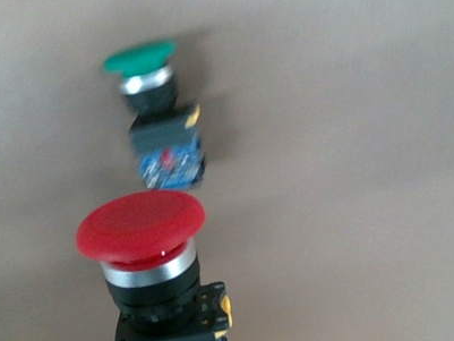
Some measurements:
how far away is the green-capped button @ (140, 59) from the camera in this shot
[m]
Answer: 0.220 m
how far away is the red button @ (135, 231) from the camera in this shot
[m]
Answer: 0.126 m
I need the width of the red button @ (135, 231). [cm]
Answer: 3.8 cm
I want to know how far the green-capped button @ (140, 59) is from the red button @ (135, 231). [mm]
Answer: 125 mm
